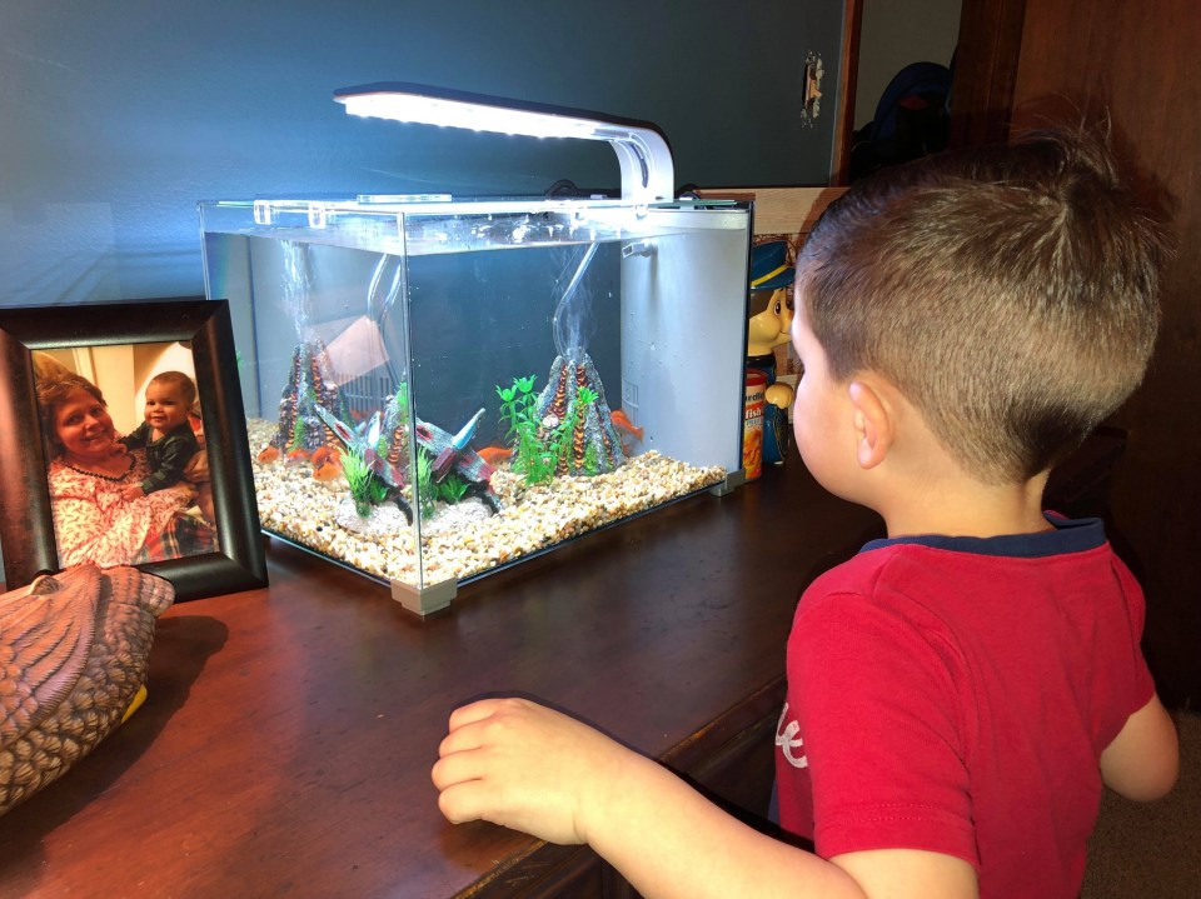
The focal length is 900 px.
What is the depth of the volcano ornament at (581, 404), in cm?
110.3
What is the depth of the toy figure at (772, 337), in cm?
131.8
